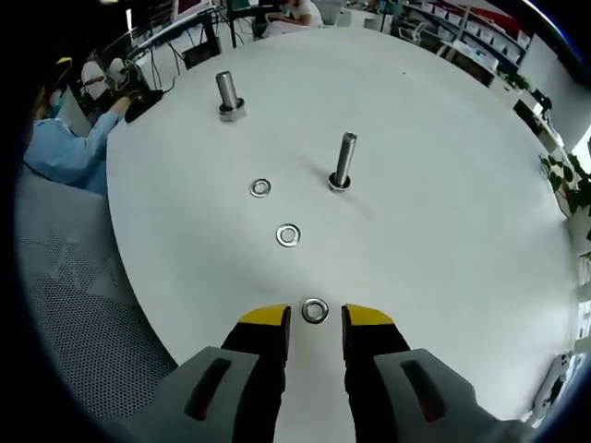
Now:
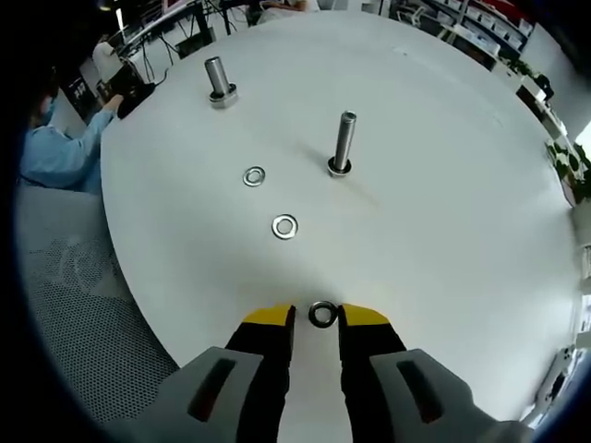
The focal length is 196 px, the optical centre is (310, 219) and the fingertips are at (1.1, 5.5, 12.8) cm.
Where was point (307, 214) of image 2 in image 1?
[310, 224]
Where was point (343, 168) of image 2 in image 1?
[342, 183]
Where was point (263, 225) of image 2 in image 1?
[268, 233]
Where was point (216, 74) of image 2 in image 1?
[226, 88]
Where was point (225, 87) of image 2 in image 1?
[234, 101]
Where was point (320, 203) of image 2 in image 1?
[322, 215]
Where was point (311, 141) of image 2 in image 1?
[314, 157]
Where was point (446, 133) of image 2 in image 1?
[441, 150]
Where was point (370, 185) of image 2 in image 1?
[369, 198]
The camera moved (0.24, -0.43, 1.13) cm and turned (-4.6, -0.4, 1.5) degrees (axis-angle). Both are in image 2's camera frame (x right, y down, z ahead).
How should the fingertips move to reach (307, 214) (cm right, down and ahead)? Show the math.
Same point in image 1: (310, 224)
Lens distortion: small
With the camera's turn undone = (310, 224) rotated by (4.6, 0.4, -1.5) degrees = (311, 208)
Parallax in y = 208 - 214 = -6 px, too small to triangulate
Depth by eye ~ 14.4 cm
Right of the camera = (x - centre x) * depth / focal length = (307 - 310) * 14.4 / 196 = -0.2 cm
Down from the camera = (y - centre y) * depth / focal length = (214 - 219) * 14.4 / 196 = -0.4 cm
Offset = (right, down, depth) - fingertips = (-0.2, -0.4, 14.4) - (1.1, 5.5, 12.8) = (-1.3, -5.9, 1.6) cm
If I closed now, would that point be between the fingertips? no
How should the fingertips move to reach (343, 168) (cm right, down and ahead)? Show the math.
Same point in image 1: (342, 183)
Lens distortion: small
With the camera's turn undone = (342, 183) rotated by (4.6, 0.4, -1.5) degrees = (343, 166)
Parallax in y = 166 - 168 = -2 px, too small to triangulate
Depth by eye ~ 14.9 cm
Right of the camera = (x - centre x) * depth / focal length = (343 - 310) * 14.9 / 196 = 2.5 cm
Down from the camera = (y - centre y) * depth / focal length = (168 - 219) * 14.9 / 196 = -3.9 cm
Offset = (right, down, depth) - fingertips = (2.5, -3.9, 14.9) - (1.1, 5.5, 12.8) = (1.4, -9.4, 2.1) cm
If I closed now, would that point be between the fingertips? no
